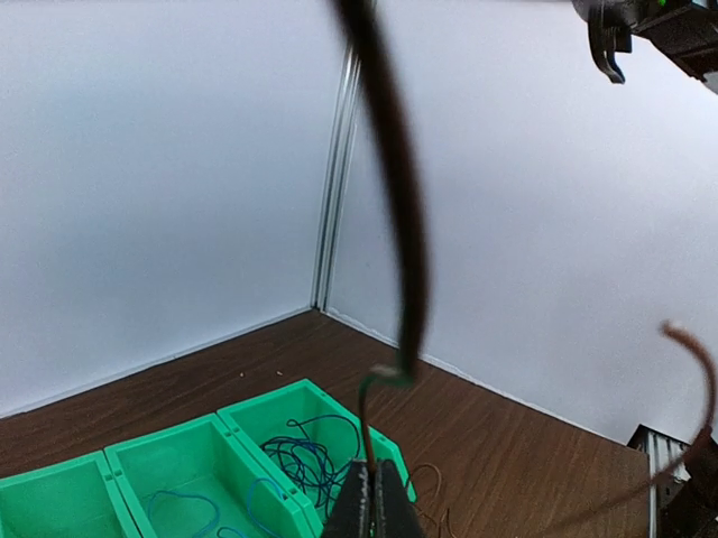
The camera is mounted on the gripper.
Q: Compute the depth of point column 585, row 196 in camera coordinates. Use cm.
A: 51.2 centimeters
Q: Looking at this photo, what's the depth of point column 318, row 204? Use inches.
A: 30.2 inches
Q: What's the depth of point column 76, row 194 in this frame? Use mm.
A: 371 millimeters
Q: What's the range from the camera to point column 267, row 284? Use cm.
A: 71.7 centimeters
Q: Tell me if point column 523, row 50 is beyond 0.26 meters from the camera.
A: yes
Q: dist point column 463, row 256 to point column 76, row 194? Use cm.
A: 61.0 centimeters
